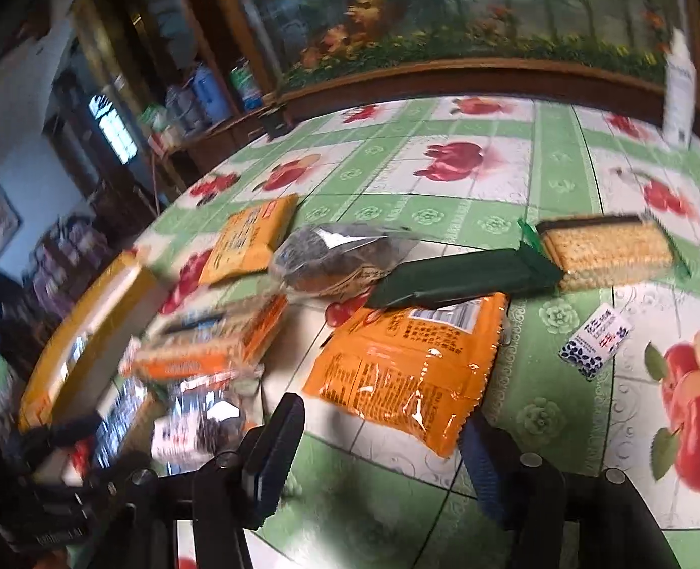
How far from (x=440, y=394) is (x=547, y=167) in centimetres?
23.1

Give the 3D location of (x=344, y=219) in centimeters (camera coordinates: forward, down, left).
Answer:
(24.7, -5.2, 0.5)

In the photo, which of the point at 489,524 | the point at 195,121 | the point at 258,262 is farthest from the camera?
the point at 195,121

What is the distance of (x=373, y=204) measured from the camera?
24.9 centimetres

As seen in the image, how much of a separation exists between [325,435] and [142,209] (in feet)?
13.360

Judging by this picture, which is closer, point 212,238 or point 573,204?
point 573,204

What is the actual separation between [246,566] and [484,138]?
1.193 feet

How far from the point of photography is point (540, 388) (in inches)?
4.36

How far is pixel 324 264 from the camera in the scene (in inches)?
6.04

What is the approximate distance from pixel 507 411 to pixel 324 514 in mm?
90

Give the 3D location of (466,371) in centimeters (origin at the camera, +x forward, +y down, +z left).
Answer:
(11.1, 3.3, -4.5)

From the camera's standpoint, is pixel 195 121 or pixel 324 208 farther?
pixel 195 121

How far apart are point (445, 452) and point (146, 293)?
0.905 ft

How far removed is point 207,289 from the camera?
0.824ft

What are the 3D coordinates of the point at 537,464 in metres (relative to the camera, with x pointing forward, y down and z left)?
(0.061, 0.047, -0.049)

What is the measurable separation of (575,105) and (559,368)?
43.4 cm

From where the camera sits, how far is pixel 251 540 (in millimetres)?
101

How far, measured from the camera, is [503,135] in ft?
0.921

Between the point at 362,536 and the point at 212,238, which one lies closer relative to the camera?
the point at 362,536

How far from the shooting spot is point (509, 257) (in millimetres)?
143

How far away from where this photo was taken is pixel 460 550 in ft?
0.255

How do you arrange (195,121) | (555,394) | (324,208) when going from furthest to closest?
1. (195,121)
2. (324,208)
3. (555,394)

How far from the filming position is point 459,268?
14.8cm
